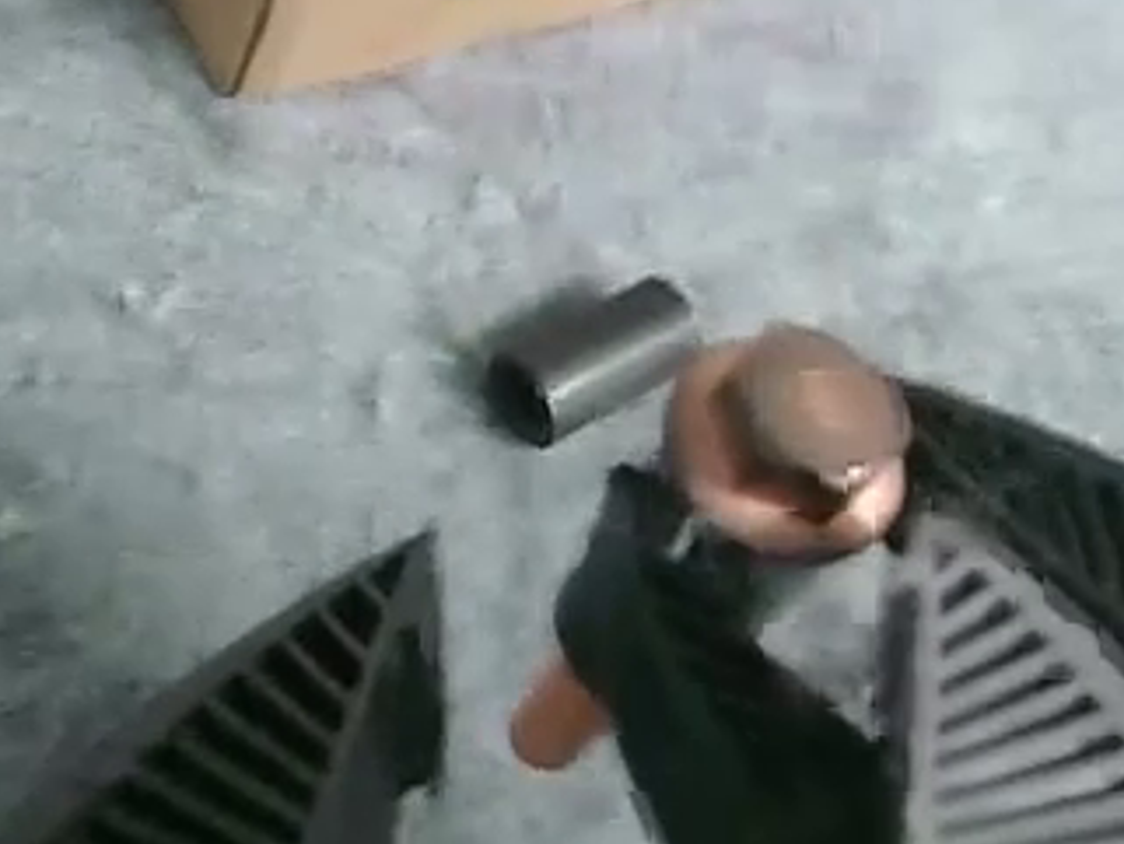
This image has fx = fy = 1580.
1. Tell me the width of the loose sleeve at pixel (583, 358) in the real world.
1.8cm
2. From the camera, how far is the loose sleeve at pixel (583, 358)?
22.1cm
3. From end to end, how long is the loose sleeve at pixel (583, 358)?
3.3cm
